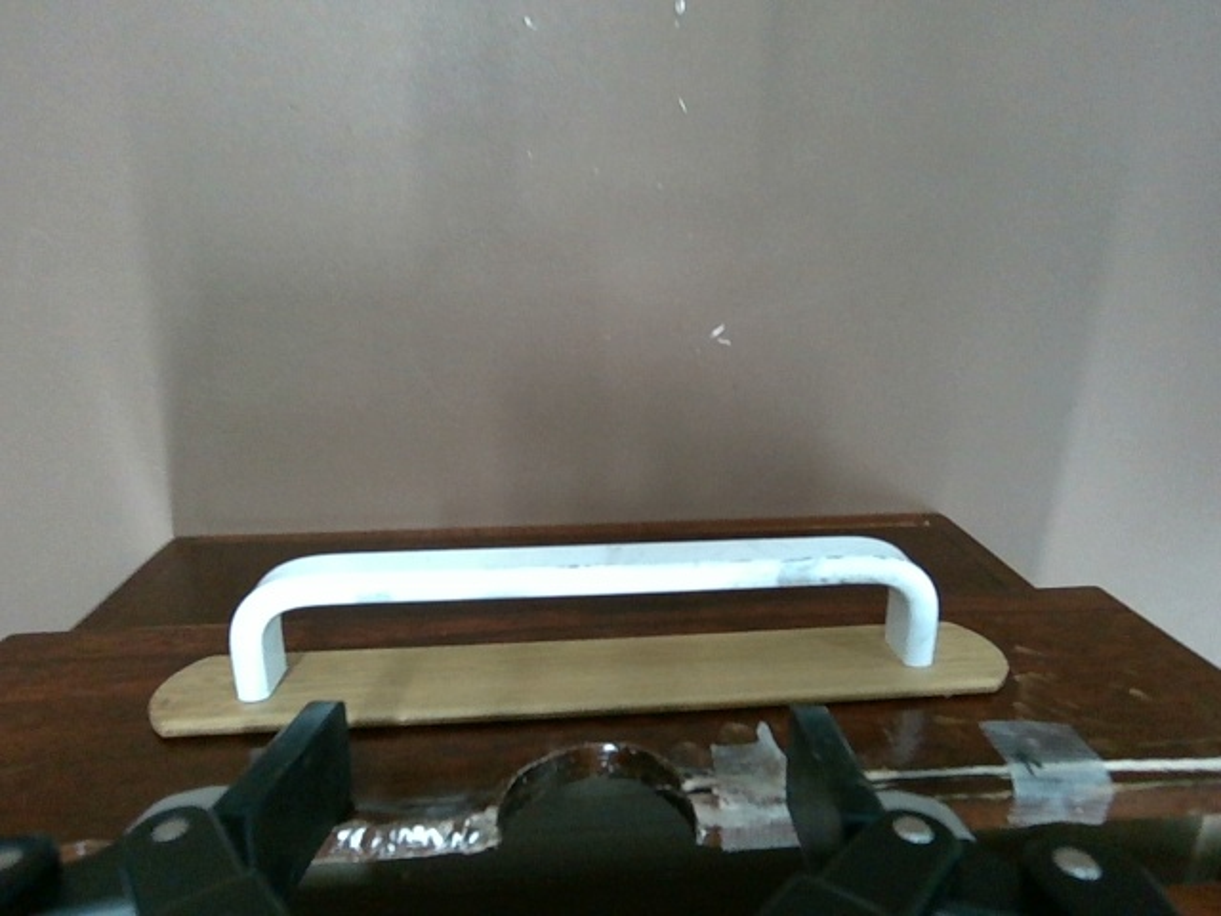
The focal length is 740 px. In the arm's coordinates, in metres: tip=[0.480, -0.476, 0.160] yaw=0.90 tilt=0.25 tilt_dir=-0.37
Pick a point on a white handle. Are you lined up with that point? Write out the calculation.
White handle: pixel (573, 584)
Where the gripper would land: (569, 710)
Gap right in the picture ~ 0.002 m
Gap up in the picture ~ 0.028 m
Picture right, in the arm's axes = (cos(yaw), sin(yaw)) = (cos(0.90), sin(0.90)) = (0.622, 0.783)
Picture up, in the arm's axes = (-sin(yaw), cos(yaw)) = (-0.783, 0.622)
Move = gap right * picture right + gap up * picture up = 0.002 * (0.622, 0.783) + 0.028 * (-0.783, 0.622) = (-0.021, 0.019) m
New position = tip + move = (0.480, -0.476) + (-0.021, 0.019) = (0.459, -0.457) m
Distance to move = sqrt((-0.021)**2 + 0.019**2) = 0.028 m
Lined up (within 0.02 m)? 0.028 >= 0.02, so no
